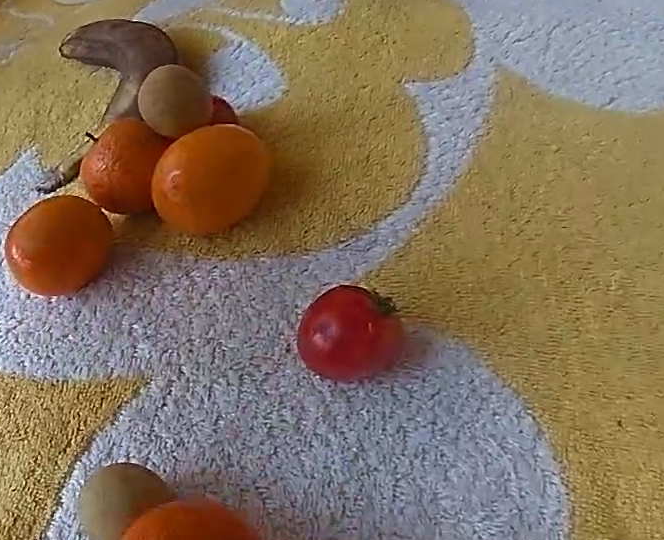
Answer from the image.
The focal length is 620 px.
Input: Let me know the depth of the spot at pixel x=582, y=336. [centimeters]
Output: 18.1 centimeters
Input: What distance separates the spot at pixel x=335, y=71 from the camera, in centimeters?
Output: 27.9 centimeters
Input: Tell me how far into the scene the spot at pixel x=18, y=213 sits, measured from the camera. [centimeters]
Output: 26.5 centimeters
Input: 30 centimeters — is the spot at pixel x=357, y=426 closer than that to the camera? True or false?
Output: True
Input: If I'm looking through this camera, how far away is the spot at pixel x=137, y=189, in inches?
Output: 8.9 inches
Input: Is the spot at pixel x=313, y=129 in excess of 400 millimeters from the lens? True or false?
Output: False
